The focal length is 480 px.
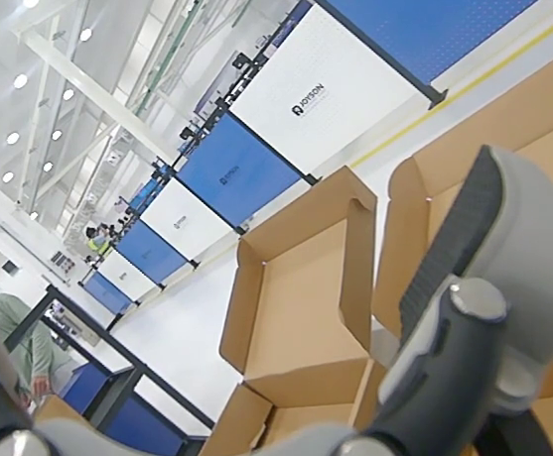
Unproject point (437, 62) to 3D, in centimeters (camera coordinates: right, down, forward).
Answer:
(106.8, -109.1, 318.7)

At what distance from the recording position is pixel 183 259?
586.2cm

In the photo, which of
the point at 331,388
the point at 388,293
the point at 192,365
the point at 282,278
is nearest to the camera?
the point at 388,293

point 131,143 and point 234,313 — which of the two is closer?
point 234,313

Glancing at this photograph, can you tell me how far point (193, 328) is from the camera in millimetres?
4476

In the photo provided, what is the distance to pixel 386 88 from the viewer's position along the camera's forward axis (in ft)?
11.763

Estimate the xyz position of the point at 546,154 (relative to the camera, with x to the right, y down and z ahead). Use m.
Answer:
(0.275, -0.079, 0.529)

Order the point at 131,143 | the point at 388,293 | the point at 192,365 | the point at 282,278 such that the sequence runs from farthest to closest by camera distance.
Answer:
the point at 131,143 → the point at 192,365 → the point at 282,278 → the point at 388,293

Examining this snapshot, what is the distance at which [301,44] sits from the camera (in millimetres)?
3533

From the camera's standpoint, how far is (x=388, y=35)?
317.2 centimetres

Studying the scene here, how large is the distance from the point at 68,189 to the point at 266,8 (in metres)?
3.567

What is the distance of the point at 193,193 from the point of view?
520.4 centimetres

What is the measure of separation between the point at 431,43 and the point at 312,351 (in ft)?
9.581

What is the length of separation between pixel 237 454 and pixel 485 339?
76.0 cm

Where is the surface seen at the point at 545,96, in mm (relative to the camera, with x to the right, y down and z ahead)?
(282, -141, 533)

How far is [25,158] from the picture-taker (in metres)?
6.111

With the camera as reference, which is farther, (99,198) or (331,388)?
(99,198)

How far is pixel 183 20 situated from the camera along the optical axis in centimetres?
568.5

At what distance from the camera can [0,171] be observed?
6.167 m

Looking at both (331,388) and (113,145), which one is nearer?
(331,388)

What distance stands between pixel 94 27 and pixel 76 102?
3.378 feet

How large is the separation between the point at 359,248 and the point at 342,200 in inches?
4.11

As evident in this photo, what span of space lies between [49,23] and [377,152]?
12.744ft
